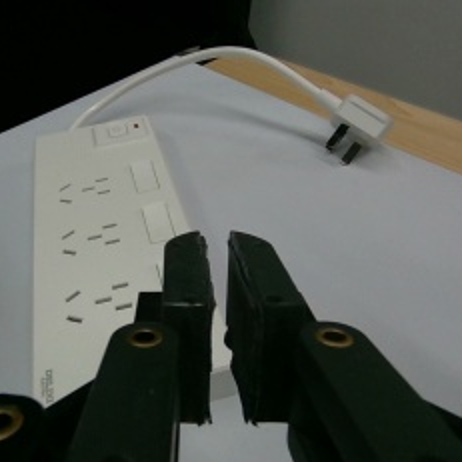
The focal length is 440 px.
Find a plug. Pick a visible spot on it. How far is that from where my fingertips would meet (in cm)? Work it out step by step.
Where the fingertips would meet: pixel (211, 265), depth ≈ 11.2 cm
Plug: pixel (363, 123), depth ≈ 27.9 cm
Forward = object depth - fingertip depth = 27.9 - 11.2 = 16.7 cm
Right of the fingertips ≈ 11.1 cm
Down from the fingertips ≈ -8.2 cm
Distance = sqrt(forward^2 + right^2 + down^2) = sqrt(16.7^2 + 11.1^2 + (-8.2)^2) = 21.7 cm
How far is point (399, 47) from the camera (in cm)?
121.1
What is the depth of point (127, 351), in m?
0.07
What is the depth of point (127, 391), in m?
0.06
